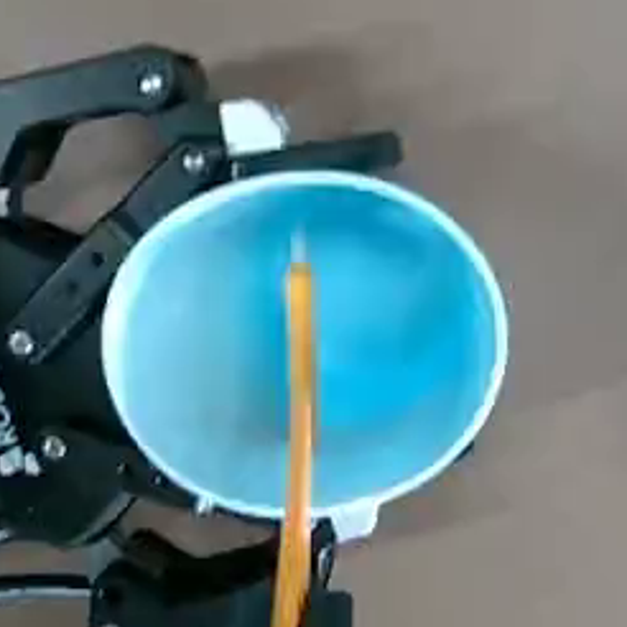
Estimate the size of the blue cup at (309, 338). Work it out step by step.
True size ≈ 7.9 cm
Edge pixels: (155, 466), (452, 221)
Apparent size = √((452 − 155)² + (466 − 221)²) = 385 px
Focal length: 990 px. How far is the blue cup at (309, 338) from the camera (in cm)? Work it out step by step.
Depth = focal length × true size / apparent size = 990 × 7.9 / 385 = 20.3 cm
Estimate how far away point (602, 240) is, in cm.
26.7
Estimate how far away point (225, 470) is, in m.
0.205
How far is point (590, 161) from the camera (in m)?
0.264
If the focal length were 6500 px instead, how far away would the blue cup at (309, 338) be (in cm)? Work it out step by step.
Depth = focal length × true size / apparent size = 6500 × 7.9 / 385 = 133.4 cm
